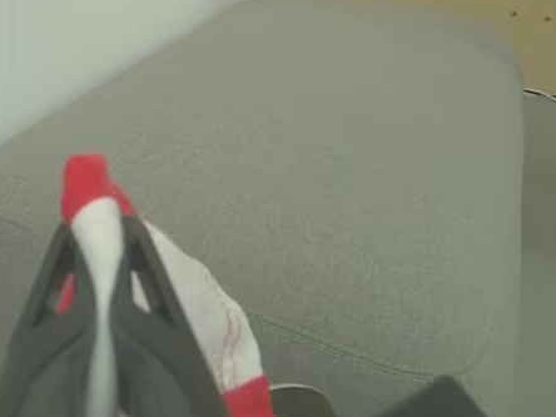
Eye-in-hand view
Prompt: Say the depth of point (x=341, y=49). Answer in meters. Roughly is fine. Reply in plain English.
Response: The camera sees point (x=341, y=49) at a depth of 0.96m.

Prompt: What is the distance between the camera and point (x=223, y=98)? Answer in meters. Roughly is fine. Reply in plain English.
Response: In this image, the depth of point (x=223, y=98) is roughly 0.74m.

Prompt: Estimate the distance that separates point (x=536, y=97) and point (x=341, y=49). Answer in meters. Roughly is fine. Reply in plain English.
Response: The actual distance between point (x=536, y=97) and point (x=341, y=49) is close to 1.21m.

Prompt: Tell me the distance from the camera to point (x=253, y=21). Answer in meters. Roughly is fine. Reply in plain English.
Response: The image puts point (x=253, y=21) at a depth of 1.06m.

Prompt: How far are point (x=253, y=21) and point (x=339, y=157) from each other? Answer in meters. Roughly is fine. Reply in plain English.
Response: Taking depth into account, point (x=253, y=21) and point (x=339, y=157) are 0.50m apart.

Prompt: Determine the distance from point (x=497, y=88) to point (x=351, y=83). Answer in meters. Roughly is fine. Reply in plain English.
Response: Taking depth into account, point (x=497, y=88) and point (x=351, y=83) are 0.27m apart.

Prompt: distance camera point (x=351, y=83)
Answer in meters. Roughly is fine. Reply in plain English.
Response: In this image, the depth of point (x=351, y=83) is roughly 0.83m.

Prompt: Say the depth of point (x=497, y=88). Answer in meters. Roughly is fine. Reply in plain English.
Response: The depth at point (x=497, y=88) is 0.99m.

